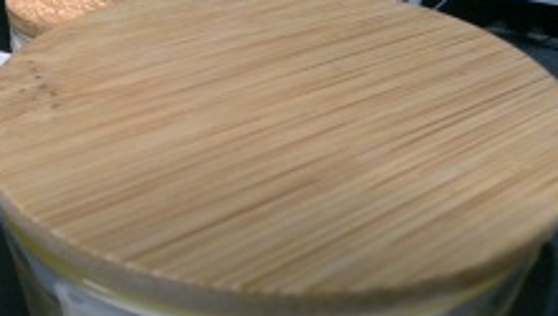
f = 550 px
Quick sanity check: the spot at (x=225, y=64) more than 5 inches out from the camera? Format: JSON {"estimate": false}
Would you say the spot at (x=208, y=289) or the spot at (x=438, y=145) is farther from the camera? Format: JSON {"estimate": "spot at (x=438, y=145)"}
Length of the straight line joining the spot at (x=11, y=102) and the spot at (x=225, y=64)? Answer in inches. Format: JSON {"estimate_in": 1.2}
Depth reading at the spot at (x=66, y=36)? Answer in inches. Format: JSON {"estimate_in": 3.2}
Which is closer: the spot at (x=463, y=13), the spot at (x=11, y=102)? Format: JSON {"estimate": "spot at (x=11, y=102)"}
